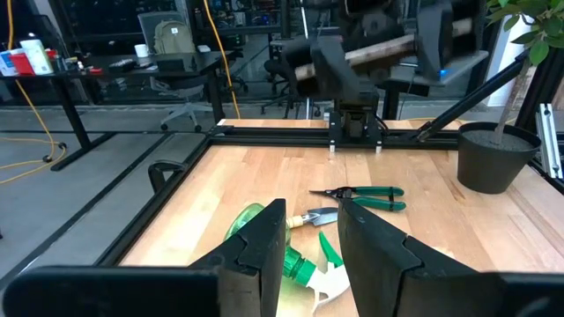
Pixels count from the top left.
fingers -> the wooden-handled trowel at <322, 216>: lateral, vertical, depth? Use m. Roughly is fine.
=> Shift 0.05 m right, 0.19 m down and 0.32 m forward.
